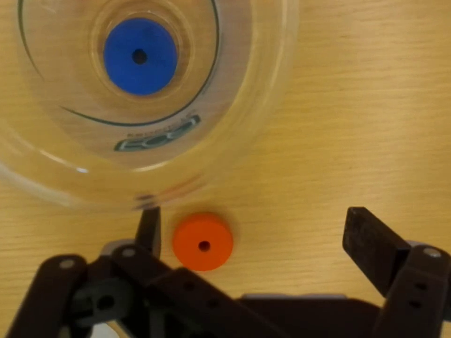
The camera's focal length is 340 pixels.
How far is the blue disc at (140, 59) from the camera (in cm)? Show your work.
Actual size ≈ 3.9 cm
Opposite edges: (140, 18), (140, 95)
Size in the image = 95 - 18 = 77 px
Distance = focal length · actual size / size in the image = 340 · 3.9 / 77 = 17.2 cm
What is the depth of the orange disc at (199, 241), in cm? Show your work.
Actual size ≈ 3.7 cm
Opposite edges: (173, 241), (232, 241)
Size in the image = 232 - 173 = 59 px
Distance = focal length · actual size / size in the image = 340 · 3.7 / 59 = 21.3 cm
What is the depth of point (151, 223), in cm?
13.6
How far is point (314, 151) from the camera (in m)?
0.20
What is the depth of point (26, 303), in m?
0.09
